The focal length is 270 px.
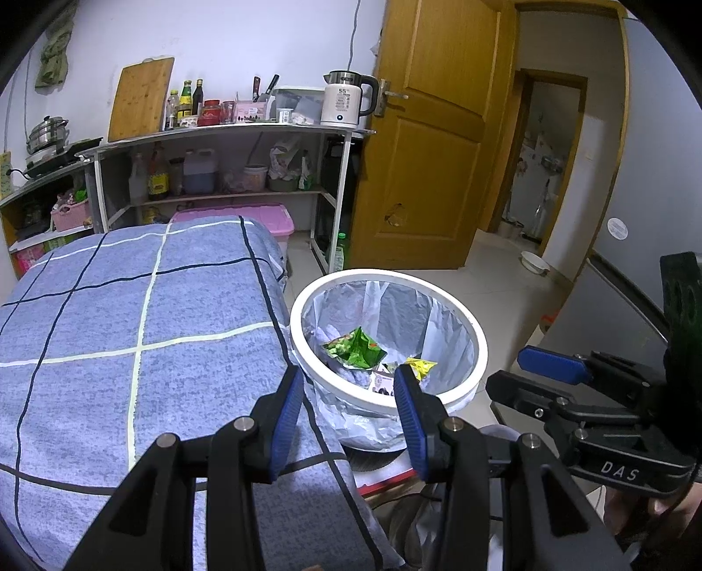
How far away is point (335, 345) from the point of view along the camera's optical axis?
0.268 m

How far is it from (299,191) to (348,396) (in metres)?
1.191

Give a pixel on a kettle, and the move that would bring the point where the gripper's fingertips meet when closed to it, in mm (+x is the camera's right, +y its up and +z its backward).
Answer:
[347,103], offset (0, 756, -662)

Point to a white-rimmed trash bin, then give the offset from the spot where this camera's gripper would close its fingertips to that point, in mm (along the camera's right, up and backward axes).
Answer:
(478,338), offset (167, -12, -182)

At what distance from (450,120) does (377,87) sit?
474 millimetres

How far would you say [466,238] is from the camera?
154.5cm

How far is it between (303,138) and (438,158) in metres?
0.691

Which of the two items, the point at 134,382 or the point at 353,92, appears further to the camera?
the point at 353,92

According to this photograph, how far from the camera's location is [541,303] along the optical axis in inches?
60.14

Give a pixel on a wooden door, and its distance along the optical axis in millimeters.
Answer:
(439,154), 1159 millimeters

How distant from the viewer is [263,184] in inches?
46.05

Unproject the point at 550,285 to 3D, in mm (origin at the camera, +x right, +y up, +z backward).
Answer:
(1731, 144, -1822)

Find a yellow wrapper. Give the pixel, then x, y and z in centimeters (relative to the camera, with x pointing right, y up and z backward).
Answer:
(421, 366), at (10.3, -8.9, -35.9)

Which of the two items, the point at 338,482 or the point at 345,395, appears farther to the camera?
the point at 345,395

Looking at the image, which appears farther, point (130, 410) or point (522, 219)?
point (522, 219)

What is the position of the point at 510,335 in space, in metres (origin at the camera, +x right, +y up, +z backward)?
(0.832, -0.168, -1.189)

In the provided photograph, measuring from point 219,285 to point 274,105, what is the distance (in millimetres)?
1147

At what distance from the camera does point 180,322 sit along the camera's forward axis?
10.39 inches

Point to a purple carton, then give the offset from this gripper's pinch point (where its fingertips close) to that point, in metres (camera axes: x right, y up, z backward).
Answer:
(382, 384), offset (0.042, -0.064, -0.180)

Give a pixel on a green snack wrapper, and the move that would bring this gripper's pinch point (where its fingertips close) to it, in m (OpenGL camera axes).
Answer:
(358, 347), offset (0.012, -0.014, -0.155)

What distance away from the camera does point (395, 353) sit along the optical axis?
1.558 feet

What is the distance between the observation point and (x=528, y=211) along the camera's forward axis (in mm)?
2732

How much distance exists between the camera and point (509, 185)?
233.3 cm
